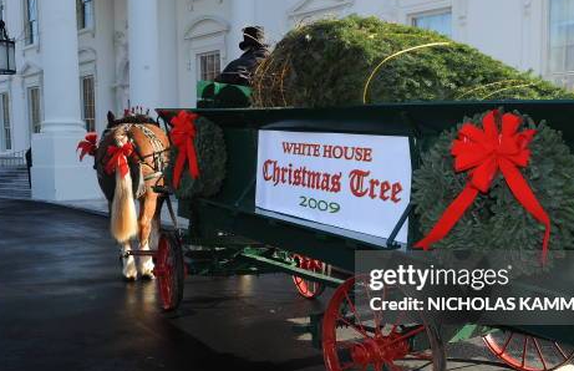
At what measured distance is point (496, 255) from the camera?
257 centimetres

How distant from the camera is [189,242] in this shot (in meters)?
5.43

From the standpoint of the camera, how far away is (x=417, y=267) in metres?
2.97

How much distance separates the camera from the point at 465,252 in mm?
2646

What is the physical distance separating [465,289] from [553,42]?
9.22 metres

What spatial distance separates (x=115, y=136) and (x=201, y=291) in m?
1.84

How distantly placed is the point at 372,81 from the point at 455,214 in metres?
1.23

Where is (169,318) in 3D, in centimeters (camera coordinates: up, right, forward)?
(-118, -104, 566)

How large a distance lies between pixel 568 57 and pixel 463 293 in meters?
9.07

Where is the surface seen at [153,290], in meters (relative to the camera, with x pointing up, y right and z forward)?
(-1.11, -1.40, 6.71)

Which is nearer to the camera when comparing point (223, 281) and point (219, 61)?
point (223, 281)

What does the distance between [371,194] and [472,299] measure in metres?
0.78

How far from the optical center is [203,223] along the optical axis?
5453mm

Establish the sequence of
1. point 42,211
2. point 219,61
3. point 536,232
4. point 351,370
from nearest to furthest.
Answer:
point 536,232 < point 351,370 < point 42,211 < point 219,61

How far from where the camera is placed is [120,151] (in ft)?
21.0

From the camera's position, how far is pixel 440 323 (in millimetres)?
2972

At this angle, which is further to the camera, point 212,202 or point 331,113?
point 212,202

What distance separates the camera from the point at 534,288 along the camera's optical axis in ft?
8.47

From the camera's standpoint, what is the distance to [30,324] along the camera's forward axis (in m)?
5.49

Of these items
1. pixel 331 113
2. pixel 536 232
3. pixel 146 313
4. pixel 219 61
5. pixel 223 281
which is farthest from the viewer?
pixel 219 61

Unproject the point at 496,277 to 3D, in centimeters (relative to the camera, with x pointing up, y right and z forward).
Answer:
(-38, 87, 266)

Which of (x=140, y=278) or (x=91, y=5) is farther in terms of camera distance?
(x=91, y=5)

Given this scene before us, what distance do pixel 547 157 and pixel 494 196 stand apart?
0.82 ft
